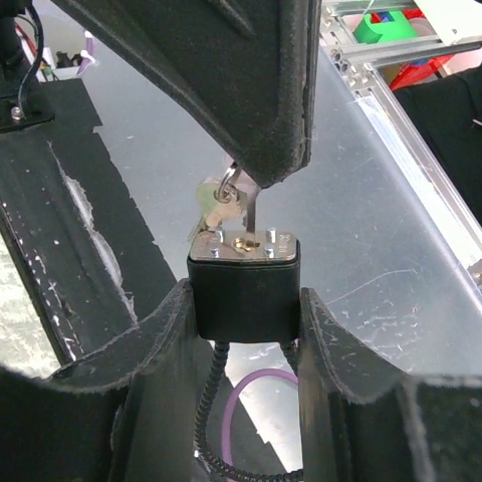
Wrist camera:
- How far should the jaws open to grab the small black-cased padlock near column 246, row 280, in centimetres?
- ~3.1 centimetres
